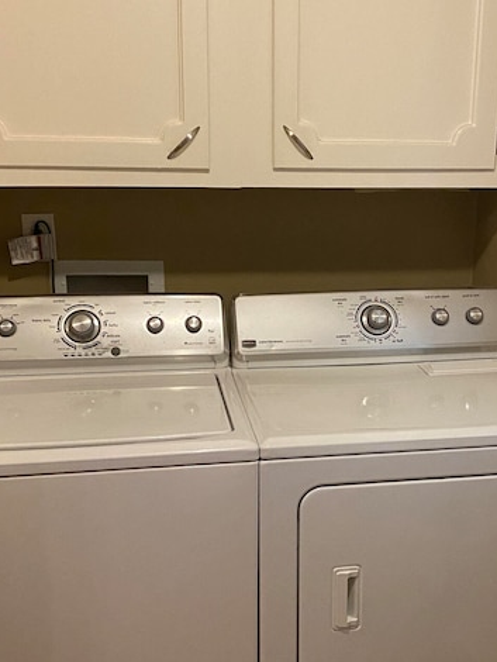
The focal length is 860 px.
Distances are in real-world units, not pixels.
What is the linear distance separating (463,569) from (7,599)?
33.8 inches

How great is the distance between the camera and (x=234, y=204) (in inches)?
87.7

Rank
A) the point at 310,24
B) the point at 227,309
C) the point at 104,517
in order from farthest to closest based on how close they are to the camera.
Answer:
the point at 227,309
the point at 310,24
the point at 104,517

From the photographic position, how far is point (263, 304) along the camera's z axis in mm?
2047

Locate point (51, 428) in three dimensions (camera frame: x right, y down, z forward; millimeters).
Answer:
(-366, 184, 1639)

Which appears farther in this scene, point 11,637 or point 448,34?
point 448,34

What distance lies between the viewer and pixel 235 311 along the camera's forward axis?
2.04 meters

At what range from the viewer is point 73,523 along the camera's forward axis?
5.06 feet

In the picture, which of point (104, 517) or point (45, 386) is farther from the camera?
point (45, 386)

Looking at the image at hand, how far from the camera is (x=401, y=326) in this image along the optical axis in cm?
207

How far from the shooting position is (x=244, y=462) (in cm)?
156

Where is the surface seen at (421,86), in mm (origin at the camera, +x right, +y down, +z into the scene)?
(382, -537, 1893)

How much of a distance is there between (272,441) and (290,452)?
0.04m

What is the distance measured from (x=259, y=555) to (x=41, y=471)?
1.40ft

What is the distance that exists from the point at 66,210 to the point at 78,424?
710 mm

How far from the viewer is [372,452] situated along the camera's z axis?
5.21ft

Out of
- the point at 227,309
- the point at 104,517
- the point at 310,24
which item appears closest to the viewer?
the point at 104,517

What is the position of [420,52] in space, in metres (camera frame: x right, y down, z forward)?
(0.38, -0.60, 1.87)

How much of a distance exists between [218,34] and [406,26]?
0.40 meters

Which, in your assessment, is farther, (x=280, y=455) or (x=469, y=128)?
(x=469, y=128)

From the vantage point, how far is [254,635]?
5.36ft

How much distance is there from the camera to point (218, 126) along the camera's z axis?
1859 millimetres

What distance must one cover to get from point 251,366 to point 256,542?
545mm
